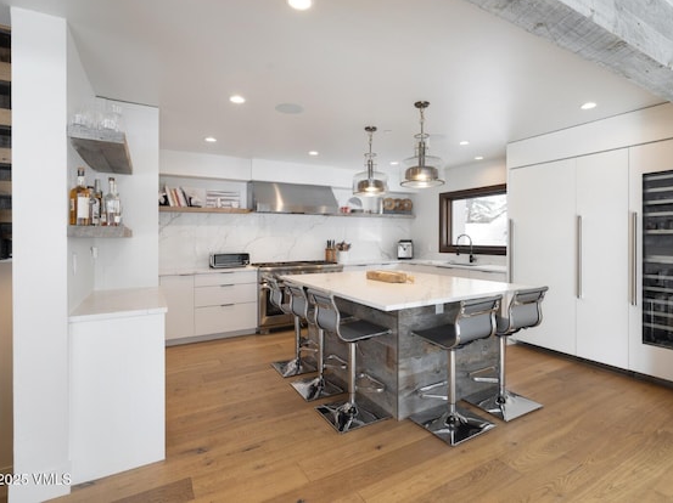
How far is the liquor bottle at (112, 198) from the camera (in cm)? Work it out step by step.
Edge pixels: (112, 177), (112, 225)
Actual size: about 31.2 cm
Apparent size = 225 - 177 = 48 px
Focal length: about 370 px
Distance = focal length * actual size / apparent size = 370 * 31.2 / 48 = 240.5 cm
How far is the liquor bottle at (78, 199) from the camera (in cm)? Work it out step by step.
Edge pixels: (79, 167), (79, 225)
Actual size: about 32.2 cm
Apparent size = 225 - 167 = 58 px
Distance = focal length * actual size / apparent size = 370 * 32.2 / 58 = 205.4 cm
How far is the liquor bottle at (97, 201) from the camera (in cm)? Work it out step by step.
Edge pixels: (97, 178), (96, 225)
Actual size: about 28.1 cm
Apparent size = sqrt((97 - 96)^2 + (225 - 178)^2) = 47 px
Distance = focal length * actual size / apparent size = 370 * 28.1 / 47 = 221.2 cm
